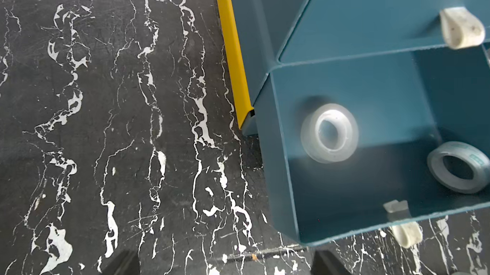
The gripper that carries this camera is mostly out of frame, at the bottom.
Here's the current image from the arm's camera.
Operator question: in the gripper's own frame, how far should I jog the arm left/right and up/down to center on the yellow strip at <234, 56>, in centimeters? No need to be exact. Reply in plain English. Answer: To center the yellow strip at <234, 56> on the tool axis, the gripper moves 1 centimeter to the right and 3 centimeters up.
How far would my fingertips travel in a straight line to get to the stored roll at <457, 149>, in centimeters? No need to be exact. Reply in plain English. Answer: The distance separating the stored roll at <457, 149> from the fingertips is 22 centimeters.
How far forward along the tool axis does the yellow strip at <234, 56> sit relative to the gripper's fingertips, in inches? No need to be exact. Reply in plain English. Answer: The yellow strip at <234, 56> lies ahead of the gripper tips, along the gripper axis, by 8 inches.
